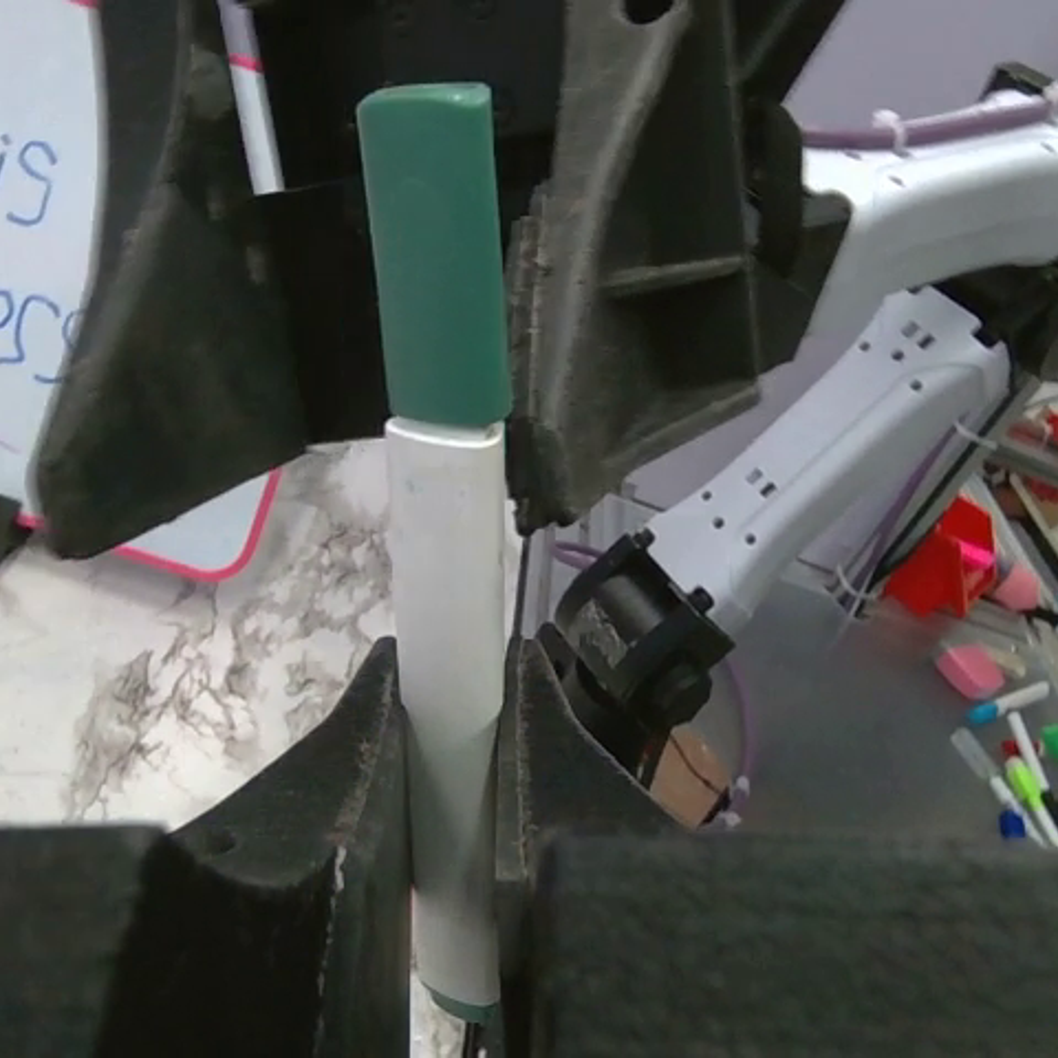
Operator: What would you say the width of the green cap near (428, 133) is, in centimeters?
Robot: about 1.2 centimeters
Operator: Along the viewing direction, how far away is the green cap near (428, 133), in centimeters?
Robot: about 8.7 centimeters
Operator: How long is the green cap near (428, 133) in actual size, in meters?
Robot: about 0.032 meters
